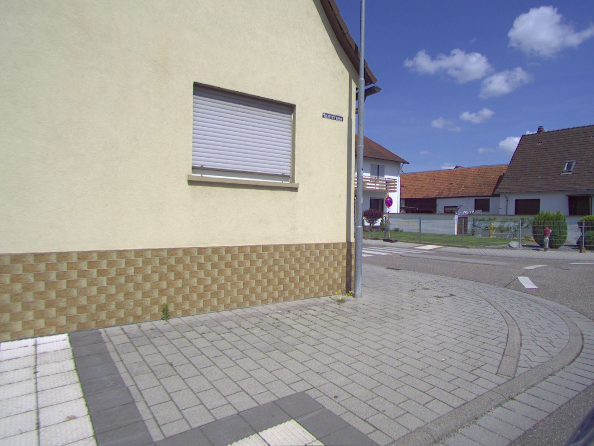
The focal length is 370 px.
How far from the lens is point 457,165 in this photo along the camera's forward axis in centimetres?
3952

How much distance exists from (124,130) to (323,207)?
10.8 feet

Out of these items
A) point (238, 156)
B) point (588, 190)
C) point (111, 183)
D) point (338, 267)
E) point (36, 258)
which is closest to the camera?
point (36, 258)

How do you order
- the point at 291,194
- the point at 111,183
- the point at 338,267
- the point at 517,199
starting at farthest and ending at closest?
the point at 517,199, the point at 338,267, the point at 291,194, the point at 111,183

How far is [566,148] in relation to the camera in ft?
85.8

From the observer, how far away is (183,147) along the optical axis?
5178mm

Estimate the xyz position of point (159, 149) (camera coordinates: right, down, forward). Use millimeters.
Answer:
(-1838, -937, 5001)

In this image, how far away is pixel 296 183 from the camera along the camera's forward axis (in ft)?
20.1

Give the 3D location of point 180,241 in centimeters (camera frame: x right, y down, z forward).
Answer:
(-161, 25, 519)

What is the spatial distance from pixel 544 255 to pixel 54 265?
16012 mm

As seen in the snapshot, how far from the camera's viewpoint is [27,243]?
14.1 feet

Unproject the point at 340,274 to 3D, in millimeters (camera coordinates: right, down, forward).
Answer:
(790, 890, 6664)

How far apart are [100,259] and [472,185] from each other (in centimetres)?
3451

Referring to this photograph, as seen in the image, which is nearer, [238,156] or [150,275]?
[150,275]

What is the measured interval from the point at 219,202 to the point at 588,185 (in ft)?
87.2

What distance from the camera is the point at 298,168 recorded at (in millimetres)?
6198

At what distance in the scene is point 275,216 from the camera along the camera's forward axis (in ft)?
19.7

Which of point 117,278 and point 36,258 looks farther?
point 117,278

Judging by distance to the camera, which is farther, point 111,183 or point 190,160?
point 190,160

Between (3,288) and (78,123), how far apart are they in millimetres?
1947

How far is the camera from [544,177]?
2597cm

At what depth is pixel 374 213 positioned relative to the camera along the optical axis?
28.6 meters

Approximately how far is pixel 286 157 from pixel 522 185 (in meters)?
26.9
